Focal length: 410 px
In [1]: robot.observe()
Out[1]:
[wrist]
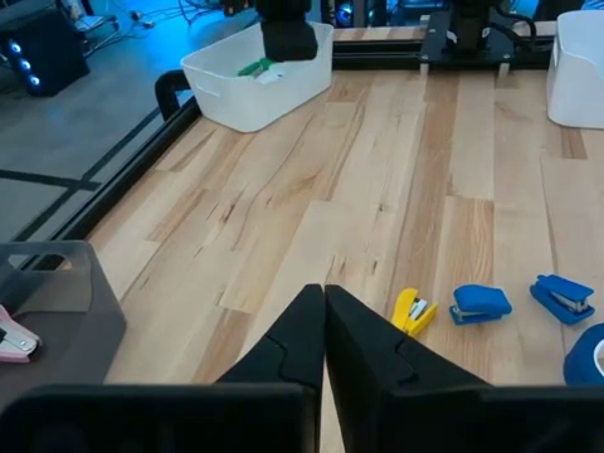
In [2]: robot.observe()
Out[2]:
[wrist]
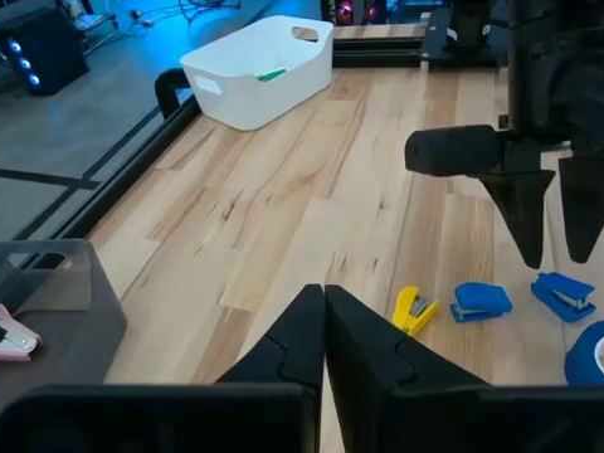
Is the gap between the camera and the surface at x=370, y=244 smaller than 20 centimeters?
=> No
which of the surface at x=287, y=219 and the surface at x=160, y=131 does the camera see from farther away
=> surface at x=160, y=131
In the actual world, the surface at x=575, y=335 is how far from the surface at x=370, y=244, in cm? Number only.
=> 17
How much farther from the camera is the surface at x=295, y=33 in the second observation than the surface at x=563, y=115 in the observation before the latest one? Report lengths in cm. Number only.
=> 17
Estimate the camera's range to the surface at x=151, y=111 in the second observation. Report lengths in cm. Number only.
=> 260
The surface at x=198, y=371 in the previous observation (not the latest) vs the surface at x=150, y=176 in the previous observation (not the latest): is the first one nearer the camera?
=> Yes
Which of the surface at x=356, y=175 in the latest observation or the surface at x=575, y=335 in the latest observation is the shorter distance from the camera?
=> surface at x=575, y=335 in the latest observation
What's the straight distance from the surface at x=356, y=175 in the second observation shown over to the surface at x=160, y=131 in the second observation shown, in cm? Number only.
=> 29
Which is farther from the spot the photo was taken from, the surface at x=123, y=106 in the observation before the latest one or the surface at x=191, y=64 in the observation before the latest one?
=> surface at x=123, y=106 in the observation before the latest one
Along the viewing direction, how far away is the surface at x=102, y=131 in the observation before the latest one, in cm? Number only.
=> 249
